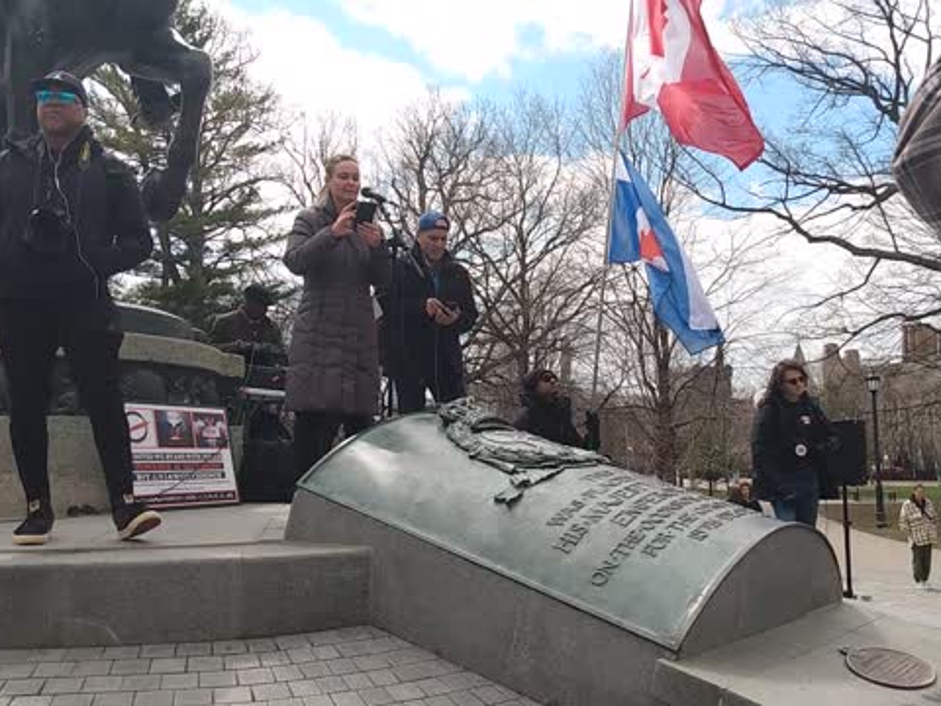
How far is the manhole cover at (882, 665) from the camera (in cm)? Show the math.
Edges: (843, 659), (936, 676)
True span ≈ 29.5 cm
Span in pixels = √((936 - 843)² + (676 - 659)²) = 95 px
Focal length ≈ 880 px
Depth = focal length × true span / span in pixels = 880 × 29.5 / 95 = 273.3 cm
